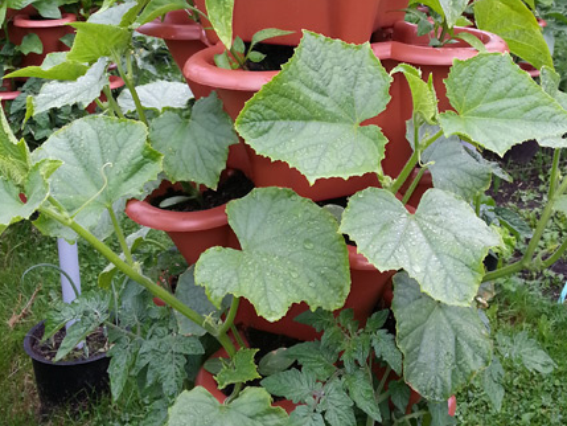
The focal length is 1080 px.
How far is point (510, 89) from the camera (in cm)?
94.8
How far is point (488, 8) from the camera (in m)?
1.023
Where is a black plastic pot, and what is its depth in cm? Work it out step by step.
Pixel: (66, 375)
Endpoints: (23, 347), (102, 394)
Span in the image = sqrt((102 - 23)**2 + (394 - 347)**2) = 92 px
Physical span ~ 15.5 cm
Depth = focal length * physical span / span in the image = 1080 * 15.5 / 92 = 182.0 cm
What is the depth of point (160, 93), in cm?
115.0
